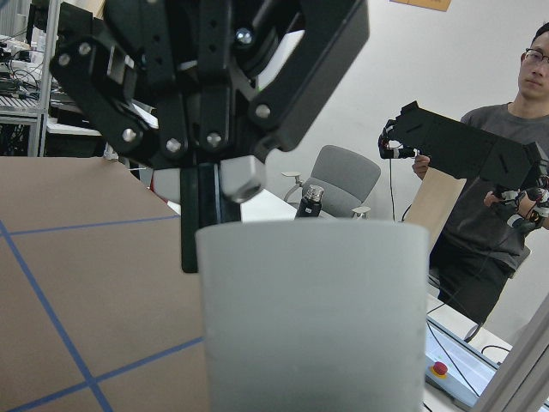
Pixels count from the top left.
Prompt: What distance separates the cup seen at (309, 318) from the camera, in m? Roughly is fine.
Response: about 0.10 m

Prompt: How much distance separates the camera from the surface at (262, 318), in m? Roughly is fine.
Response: about 0.10 m

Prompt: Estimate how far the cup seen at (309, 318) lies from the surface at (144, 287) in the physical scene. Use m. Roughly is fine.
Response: about 0.71 m

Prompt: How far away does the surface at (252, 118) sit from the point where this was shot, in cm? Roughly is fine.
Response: about 14 cm

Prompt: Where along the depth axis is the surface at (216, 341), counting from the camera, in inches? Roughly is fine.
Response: about 4 in

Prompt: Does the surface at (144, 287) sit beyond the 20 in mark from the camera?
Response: yes

